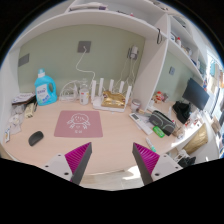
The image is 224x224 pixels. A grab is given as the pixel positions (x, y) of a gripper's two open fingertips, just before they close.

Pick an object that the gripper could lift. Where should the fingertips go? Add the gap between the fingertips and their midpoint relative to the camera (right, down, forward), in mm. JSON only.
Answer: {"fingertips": [[136, 125], [145, 122]], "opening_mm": 88, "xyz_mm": [190, 79, 551]}

